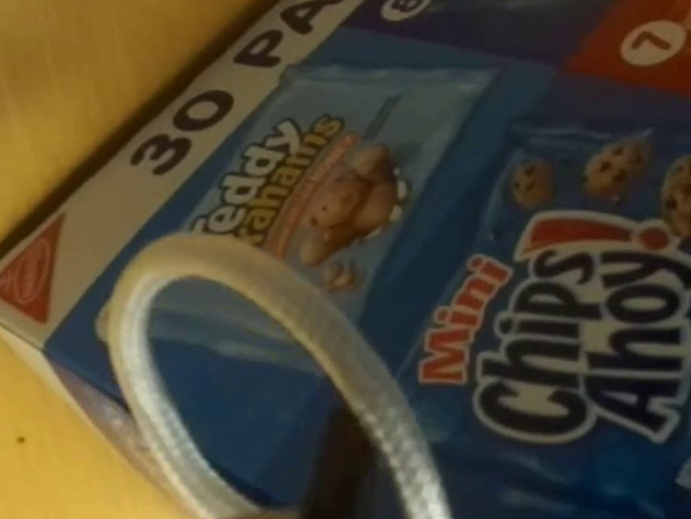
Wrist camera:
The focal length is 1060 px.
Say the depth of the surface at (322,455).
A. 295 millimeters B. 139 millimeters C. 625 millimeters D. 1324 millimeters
B
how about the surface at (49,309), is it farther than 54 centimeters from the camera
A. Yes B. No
B
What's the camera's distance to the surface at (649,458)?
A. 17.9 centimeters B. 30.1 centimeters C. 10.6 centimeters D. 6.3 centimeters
A
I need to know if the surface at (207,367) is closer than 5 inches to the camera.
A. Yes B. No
B
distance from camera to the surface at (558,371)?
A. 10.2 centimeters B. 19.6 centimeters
B
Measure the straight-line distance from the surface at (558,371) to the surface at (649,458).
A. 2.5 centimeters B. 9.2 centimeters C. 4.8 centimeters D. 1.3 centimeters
A
